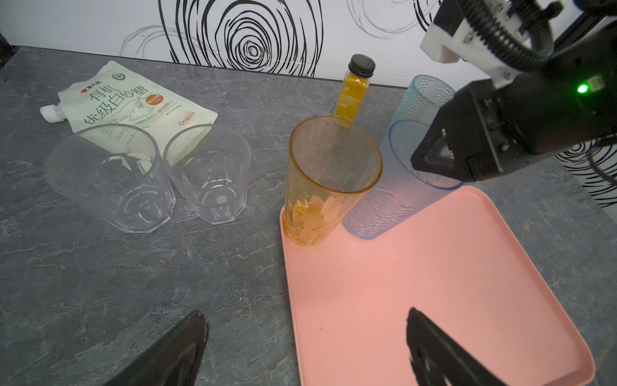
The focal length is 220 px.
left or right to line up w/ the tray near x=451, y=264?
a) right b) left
a)
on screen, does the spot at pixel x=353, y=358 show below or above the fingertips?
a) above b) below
b)
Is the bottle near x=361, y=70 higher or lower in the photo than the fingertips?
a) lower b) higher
b)
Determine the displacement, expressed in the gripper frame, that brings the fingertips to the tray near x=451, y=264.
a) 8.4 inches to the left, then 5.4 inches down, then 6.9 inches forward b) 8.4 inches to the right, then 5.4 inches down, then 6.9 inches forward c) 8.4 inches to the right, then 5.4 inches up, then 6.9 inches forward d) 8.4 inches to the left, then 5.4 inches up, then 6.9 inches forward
b)
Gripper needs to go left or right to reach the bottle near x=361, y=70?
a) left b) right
b)
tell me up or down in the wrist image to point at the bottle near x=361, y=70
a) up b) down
a)
